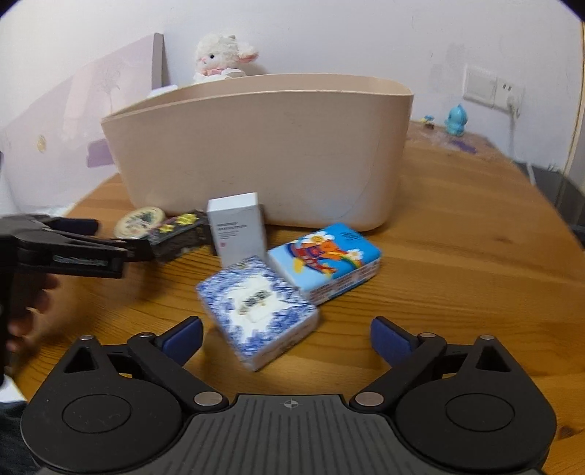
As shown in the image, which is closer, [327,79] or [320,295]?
[320,295]

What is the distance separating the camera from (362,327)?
0.531 ft

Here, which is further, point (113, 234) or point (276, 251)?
point (113, 234)

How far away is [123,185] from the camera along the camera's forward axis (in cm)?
36.2

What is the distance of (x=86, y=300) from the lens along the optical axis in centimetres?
18.8

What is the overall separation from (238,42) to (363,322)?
641 millimetres

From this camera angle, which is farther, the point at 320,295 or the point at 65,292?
the point at 65,292

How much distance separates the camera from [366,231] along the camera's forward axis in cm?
23.4

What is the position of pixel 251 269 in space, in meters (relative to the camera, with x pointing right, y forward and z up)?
(-0.025, 0.173, -0.007)

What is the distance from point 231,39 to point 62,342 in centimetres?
64.8

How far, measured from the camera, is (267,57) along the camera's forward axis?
545 millimetres

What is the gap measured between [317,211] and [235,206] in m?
0.074

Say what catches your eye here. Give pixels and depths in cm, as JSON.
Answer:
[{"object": "wall socket", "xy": [490, 88], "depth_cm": 42.9}, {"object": "upright white box", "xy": [237, 228], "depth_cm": 17.2}, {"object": "blue cartoon tissue pack", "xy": [329, 261], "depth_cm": 17.4}, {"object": "small blue figurine", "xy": [455, 121], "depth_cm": 47.4}, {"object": "blue-white patterned tissue pack", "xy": [256, 309], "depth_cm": 15.0}]

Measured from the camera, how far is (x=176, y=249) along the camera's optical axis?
0.709 feet

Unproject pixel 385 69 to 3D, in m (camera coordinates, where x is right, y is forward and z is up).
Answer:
(0.223, 0.500, 0.439)

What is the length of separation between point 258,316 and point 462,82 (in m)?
0.692

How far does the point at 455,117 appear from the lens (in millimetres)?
469

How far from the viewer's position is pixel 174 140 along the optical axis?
0.192 metres
